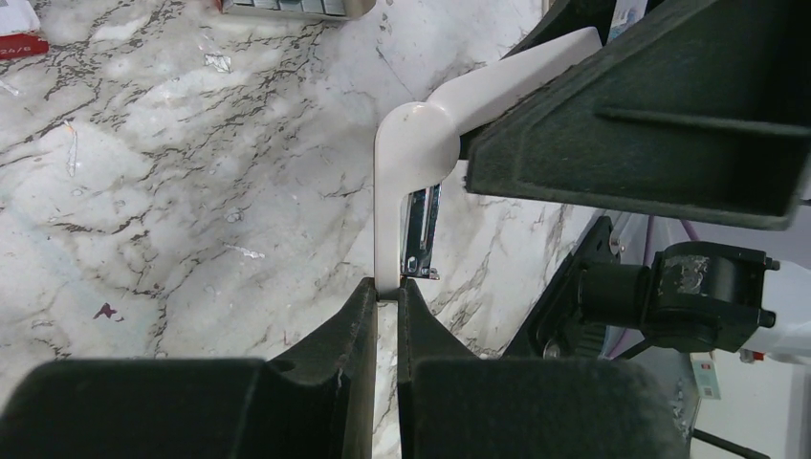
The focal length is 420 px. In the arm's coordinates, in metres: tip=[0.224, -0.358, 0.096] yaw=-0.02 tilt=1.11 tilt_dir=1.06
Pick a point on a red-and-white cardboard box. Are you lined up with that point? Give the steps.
Red-and-white cardboard box: pixel (24, 42)
Going straight down, the gripper lands at: (281, 277)
Error right in the picture: about -0.098 m
Error up in the picture: about 0.081 m
Picture right, in the arm's axes = (cos(yaw), sin(yaw)) = (cos(-0.02), sin(-0.02)) = (1.000, -0.020)
Picture up, in the arm's axes = (-sin(yaw), cos(yaw)) = (0.020, 1.000)
Move = error right * picture right + error up * picture up = -0.098 * (1.000, -0.020) + 0.081 * (0.020, 1.000) = (-0.096, 0.083) m
New position = tip + move = (0.224, -0.358) + (-0.096, 0.083) = (0.128, -0.275) m
Length of the move = sqrt((-0.096)^2 + 0.083^2) = 0.127 m
Lined up (within 0.02 m)? 0.127 >= 0.02, so no
